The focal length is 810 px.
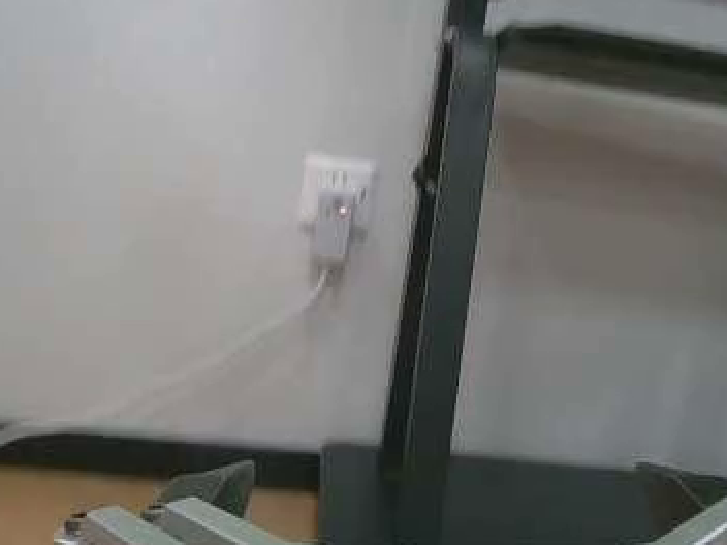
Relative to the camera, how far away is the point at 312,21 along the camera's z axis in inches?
37.24

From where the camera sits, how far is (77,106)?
3.064 ft

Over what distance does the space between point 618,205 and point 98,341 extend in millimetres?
671

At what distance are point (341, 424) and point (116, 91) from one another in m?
0.48

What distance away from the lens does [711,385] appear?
1088 millimetres

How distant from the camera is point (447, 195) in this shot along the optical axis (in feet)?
2.43

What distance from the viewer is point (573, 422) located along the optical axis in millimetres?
1072

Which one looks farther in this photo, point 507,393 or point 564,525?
point 507,393

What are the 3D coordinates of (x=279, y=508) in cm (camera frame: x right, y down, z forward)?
(-10.4, 29.9, 101.7)

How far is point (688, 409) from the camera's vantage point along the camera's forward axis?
3.577 ft

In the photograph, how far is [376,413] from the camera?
103.5 centimetres

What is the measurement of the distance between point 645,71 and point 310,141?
1.291 ft

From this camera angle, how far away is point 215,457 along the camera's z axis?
1017 millimetres

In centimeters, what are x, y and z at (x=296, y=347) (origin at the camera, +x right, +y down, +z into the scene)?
(-8.2, 9.4, 101.1)

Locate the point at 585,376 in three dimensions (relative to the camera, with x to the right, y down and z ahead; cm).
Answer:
(29.9, 14.0, 106.4)

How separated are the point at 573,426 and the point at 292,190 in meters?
0.49

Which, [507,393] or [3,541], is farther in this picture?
[507,393]

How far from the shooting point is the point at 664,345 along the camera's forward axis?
1071 mm

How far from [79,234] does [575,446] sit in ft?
2.26

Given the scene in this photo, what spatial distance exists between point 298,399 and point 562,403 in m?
0.35

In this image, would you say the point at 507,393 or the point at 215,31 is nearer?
the point at 215,31
